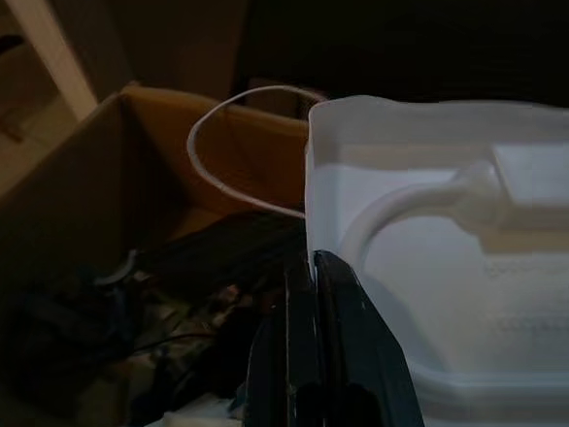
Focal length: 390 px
How much distance separates the camera from the white plastic tray seen at x=478, y=264?
12.4 cm
